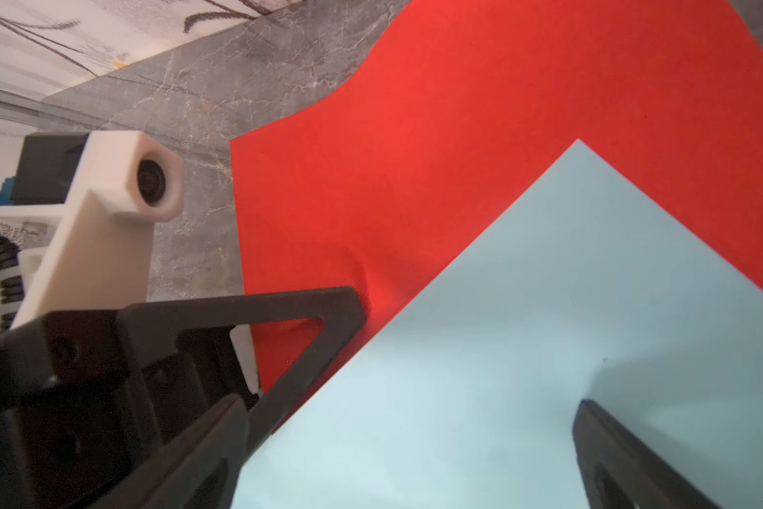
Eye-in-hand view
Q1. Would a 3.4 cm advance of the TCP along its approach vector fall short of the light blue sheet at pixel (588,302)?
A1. no

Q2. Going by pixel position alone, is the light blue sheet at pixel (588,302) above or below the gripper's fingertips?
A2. above

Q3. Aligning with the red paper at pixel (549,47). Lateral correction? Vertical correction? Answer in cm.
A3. right by 4.7 cm, up by 9.0 cm

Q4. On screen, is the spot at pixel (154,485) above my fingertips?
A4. no

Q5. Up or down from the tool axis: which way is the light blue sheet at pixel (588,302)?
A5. up

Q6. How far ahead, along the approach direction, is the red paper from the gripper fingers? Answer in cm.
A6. about 6.0 cm

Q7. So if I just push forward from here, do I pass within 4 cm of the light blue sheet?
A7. no

